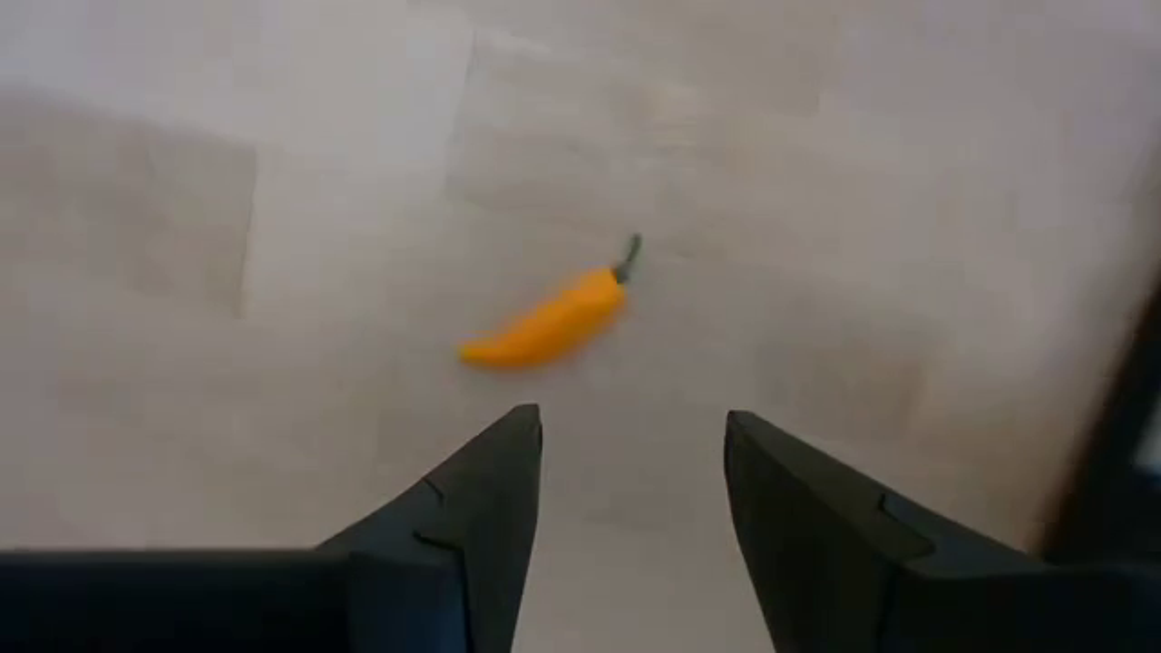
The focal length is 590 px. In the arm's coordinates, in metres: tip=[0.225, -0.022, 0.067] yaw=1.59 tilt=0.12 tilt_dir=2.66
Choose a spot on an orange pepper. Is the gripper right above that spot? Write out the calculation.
Orange pepper: pixel (550, 318)
Where the gripper would land: (605, 330)
Gap right in the image ≈ -0.017 m
Gap up in the image ≈ 0.006 m
Image right, in the arm's axes = (cos(yaw), sin(yaw)) = (cos(1.59), sin(1.59)) = (-0.019, 1.000)
Image up, in the arm's axes = (-sin(yaw), cos(yaw)) = (-1.000, -0.019)
Move = gap right × image right + gap up × image up = -0.017 × (-0.019, 1.000) + 0.006 × (-1.000, -0.019) = (-0.006, -0.017) m
Target = tip + move = (0.225, -0.022) + (-0.006, -0.017) = (0.219, -0.039) m
Distance to move = √((-0.006)² + (-0.017)²) = 0.018 m
Lined up (within 0.02 m)? 0.018 < 0.02, so yes
